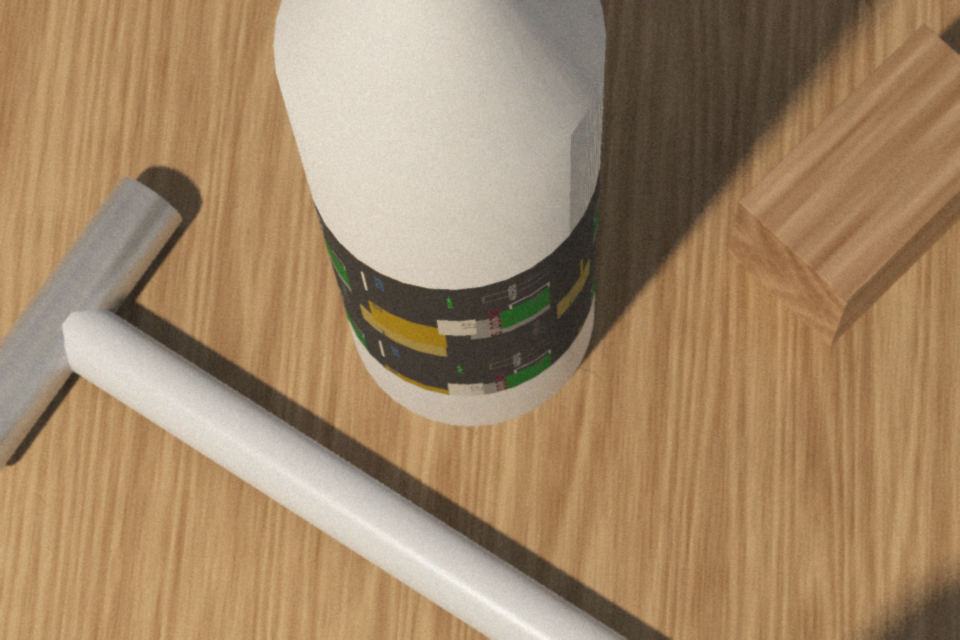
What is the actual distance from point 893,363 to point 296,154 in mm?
230

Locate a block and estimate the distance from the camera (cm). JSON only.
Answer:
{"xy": [860, 191], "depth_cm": 79.1}

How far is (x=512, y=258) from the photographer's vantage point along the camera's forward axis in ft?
2.178

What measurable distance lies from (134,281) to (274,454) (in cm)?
8.6

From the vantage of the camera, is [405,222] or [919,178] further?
[919,178]

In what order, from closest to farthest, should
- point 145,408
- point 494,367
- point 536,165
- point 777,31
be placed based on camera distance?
point 536,165
point 494,367
point 145,408
point 777,31

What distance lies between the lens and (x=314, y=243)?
0.849 metres

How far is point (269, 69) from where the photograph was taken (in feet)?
2.854

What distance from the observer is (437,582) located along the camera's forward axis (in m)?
0.786

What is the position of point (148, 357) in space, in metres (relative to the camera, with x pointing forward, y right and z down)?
(0.812, -0.115, 0.013)

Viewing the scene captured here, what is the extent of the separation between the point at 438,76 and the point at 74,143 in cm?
31.9

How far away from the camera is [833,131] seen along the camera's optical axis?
0.798m

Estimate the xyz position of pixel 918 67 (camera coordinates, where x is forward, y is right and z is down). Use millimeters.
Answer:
(804, 151, -87)

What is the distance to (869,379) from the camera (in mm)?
826

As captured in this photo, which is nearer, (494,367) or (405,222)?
(405,222)

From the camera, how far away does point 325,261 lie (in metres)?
0.846

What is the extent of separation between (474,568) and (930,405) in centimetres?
17.3

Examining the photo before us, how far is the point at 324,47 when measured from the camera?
0.591 m
